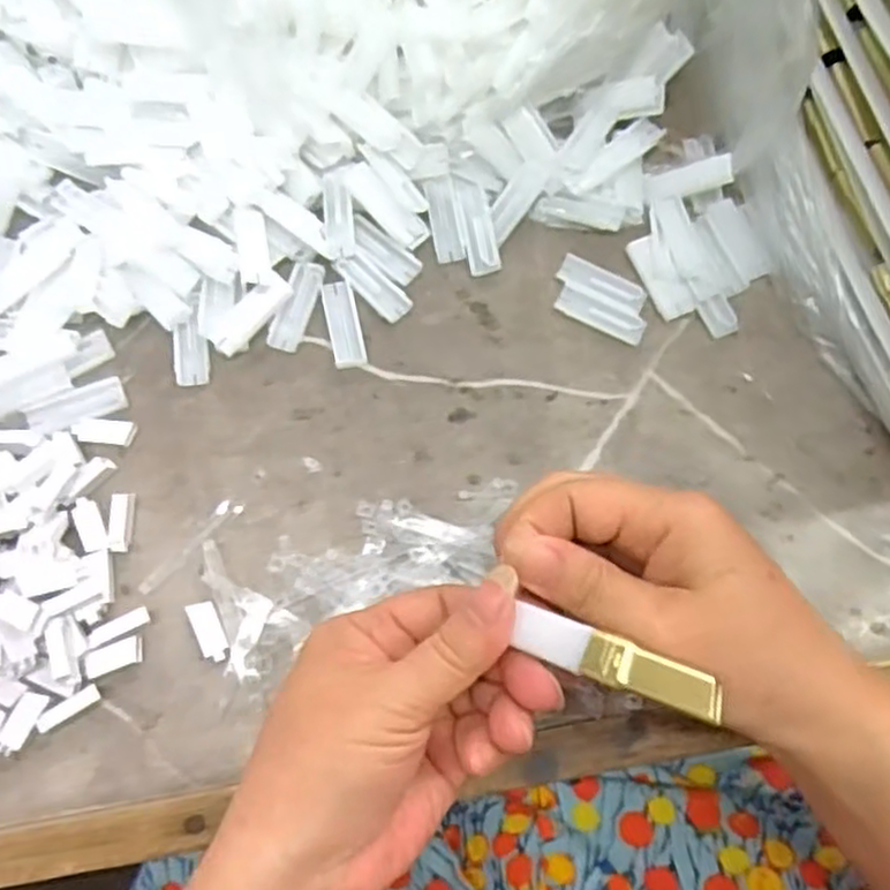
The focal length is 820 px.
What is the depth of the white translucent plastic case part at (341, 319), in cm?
36.9
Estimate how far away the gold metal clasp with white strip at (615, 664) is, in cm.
24.1
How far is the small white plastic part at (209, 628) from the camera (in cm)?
32.8
